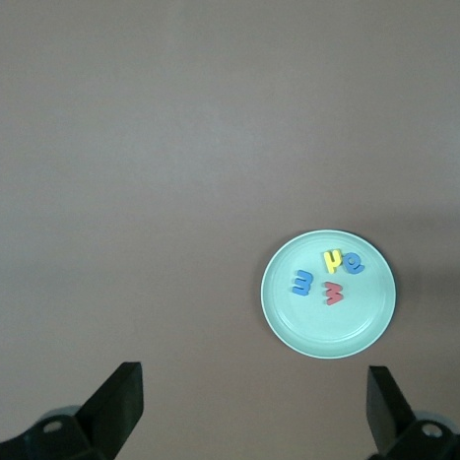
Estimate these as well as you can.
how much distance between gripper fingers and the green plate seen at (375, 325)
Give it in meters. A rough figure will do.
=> 0.44 m.
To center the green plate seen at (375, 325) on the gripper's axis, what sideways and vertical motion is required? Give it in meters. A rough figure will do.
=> Right by 0.15 m; down by 0.10 m.
